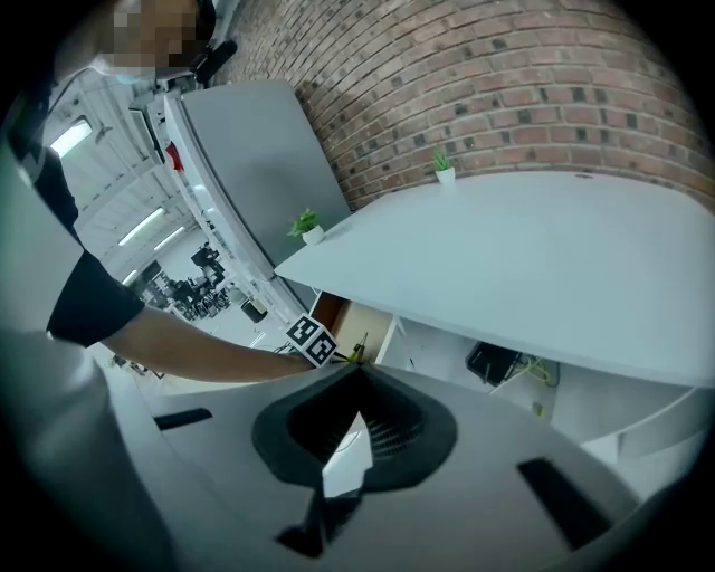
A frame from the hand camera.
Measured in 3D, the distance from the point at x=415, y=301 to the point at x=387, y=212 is 35.5 cm.
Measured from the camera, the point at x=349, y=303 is 55.8 cm away.
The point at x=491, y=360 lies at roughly 60.0 cm from the camera.
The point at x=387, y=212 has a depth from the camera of 43.9 cm.
